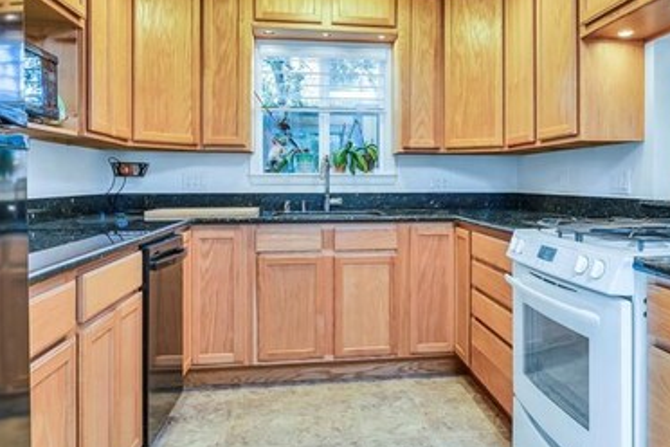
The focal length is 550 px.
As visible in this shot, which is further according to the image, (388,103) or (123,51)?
(388,103)

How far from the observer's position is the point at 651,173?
2421 millimetres

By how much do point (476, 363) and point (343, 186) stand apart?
59.6 inches

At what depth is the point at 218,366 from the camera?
321 cm

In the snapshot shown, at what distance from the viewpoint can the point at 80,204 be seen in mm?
3269

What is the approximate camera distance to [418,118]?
3.56 m

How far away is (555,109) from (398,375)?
1766 millimetres

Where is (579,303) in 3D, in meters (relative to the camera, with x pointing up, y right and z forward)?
(-0.24, 0.73, 1.58)

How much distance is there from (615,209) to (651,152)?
1.17 ft

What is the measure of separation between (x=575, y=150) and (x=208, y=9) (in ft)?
7.77

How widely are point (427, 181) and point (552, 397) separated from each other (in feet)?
7.31

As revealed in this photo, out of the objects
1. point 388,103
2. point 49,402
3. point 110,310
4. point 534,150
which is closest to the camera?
point 49,402

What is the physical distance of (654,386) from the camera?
1.36 m

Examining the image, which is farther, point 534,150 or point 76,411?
point 534,150

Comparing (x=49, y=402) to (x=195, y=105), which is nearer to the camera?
(x=49, y=402)

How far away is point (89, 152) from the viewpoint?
3410 mm

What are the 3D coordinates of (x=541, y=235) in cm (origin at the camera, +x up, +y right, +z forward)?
(-4, 76, 194)

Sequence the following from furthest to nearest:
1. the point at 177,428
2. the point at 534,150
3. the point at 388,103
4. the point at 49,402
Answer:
the point at 388,103 > the point at 534,150 > the point at 177,428 > the point at 49,402

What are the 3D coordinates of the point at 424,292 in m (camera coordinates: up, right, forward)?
(-0.40, 0.54, 3.23)

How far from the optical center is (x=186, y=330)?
3146 mm

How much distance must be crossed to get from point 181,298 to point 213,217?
56 cm

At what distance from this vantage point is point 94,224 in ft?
8.91

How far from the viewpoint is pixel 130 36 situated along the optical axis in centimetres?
313
